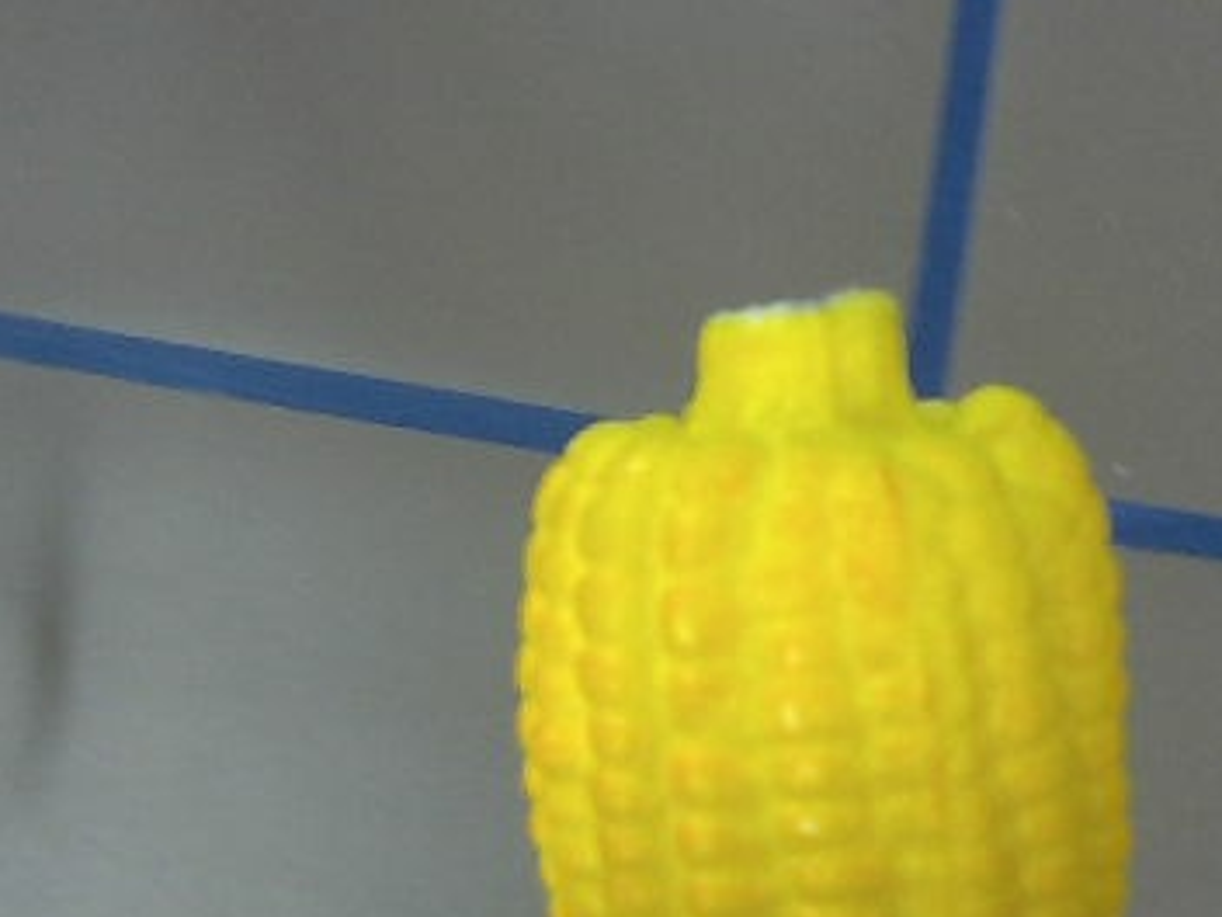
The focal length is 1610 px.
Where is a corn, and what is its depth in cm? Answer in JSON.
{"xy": [821, 668], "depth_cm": 11.1}
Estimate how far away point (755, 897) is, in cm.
11.4
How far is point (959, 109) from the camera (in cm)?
34.1
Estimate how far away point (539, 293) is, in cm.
34.8
